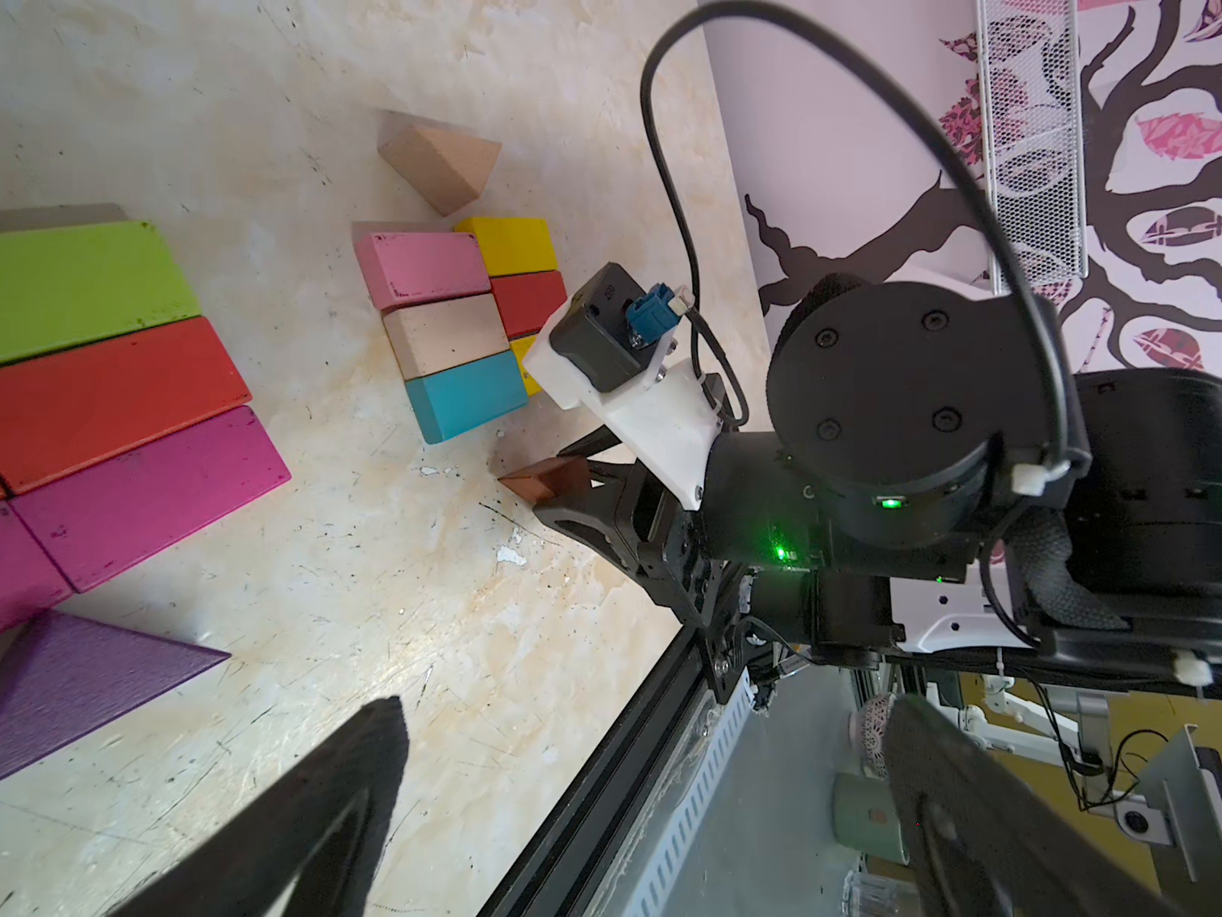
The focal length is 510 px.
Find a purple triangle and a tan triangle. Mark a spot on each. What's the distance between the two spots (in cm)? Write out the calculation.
Purple triangle: at (59, 697), depth: about 12.6 cm
Tan triangle: at (444, 162), depth: about 24.4 cm
Offset across the image: about 19.0 cm
Depth offset = 24.4 - 12.6 = 11.8 cm
Straight-line distance = sqrt(offset across the image^2 + depth offset^2) = sqrt(19.0^2 + 11.8^2) = 22.4 cm
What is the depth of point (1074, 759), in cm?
66.9
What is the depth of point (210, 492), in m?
0.166
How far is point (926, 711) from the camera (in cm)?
8.8
